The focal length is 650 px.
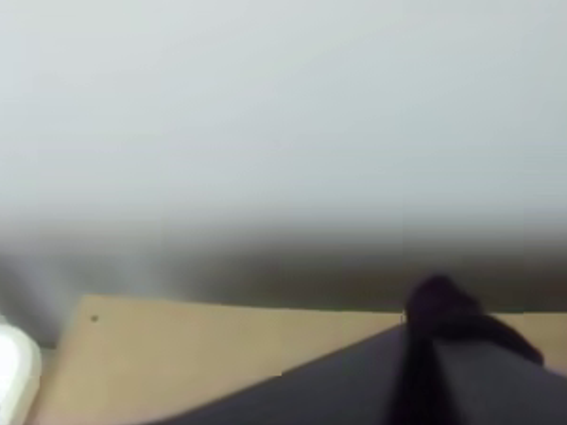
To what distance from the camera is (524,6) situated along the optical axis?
1.692ft

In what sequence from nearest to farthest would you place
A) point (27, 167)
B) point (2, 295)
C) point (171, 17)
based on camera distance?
point (171, 17) < point (27, 167) < point (2, 295)

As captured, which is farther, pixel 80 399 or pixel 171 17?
pixel 171 17

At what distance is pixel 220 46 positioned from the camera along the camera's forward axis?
2.035 ft

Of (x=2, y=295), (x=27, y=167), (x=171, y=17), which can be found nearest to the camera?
(x=171, y=17)

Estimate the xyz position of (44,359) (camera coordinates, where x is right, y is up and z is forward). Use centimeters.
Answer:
(-20.9, -12.6, 52.7)

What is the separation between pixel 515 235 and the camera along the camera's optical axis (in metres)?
0.671

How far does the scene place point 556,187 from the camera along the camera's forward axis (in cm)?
62.2

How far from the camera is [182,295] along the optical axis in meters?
0.861

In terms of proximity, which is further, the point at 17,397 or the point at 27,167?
the point at 27,167

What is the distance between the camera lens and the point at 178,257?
32.28 inches

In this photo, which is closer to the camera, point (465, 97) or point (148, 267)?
point (465, 97)

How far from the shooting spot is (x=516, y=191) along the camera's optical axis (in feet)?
2.087

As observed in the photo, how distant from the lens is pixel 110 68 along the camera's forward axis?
0.668m

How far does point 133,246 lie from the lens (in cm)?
82.9

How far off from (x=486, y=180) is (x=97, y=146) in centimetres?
43.9

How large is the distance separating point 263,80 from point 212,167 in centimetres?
12.9

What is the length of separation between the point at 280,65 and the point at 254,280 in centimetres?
29.7

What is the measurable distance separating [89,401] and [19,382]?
63 mm

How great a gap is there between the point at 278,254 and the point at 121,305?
25.0 centimetres

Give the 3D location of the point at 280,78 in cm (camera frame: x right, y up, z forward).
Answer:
(-0.5, 13.0, 62.6)

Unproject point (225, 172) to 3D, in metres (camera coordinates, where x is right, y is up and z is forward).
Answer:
(-0.064, 0.043, 0.715)

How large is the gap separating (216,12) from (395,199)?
26.8cm
